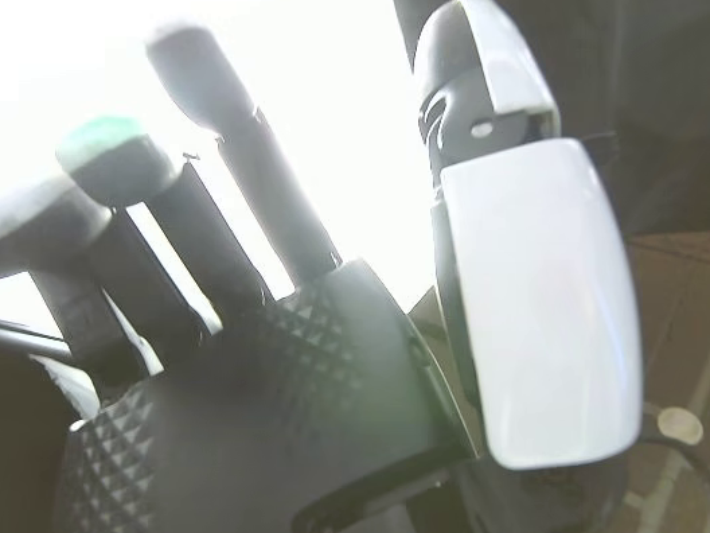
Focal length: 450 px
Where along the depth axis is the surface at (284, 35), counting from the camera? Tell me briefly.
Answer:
465 mm from the camera.
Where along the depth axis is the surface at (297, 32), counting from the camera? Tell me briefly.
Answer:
474 mm from the camera.
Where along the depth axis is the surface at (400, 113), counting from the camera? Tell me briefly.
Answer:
602 mm from the camera.
